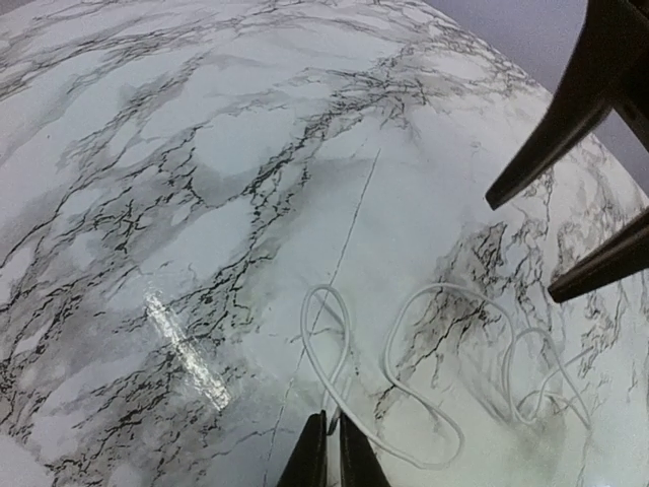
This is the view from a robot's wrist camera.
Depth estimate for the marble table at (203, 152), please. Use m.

about 0.157 m

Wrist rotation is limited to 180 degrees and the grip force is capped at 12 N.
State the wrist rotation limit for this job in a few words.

180 degrees

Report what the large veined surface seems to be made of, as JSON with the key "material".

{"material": "marble or a marble-look material"}

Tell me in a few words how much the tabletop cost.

Can't tell from the photo.

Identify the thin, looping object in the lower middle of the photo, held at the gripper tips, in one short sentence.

It is a thin white cord or string.

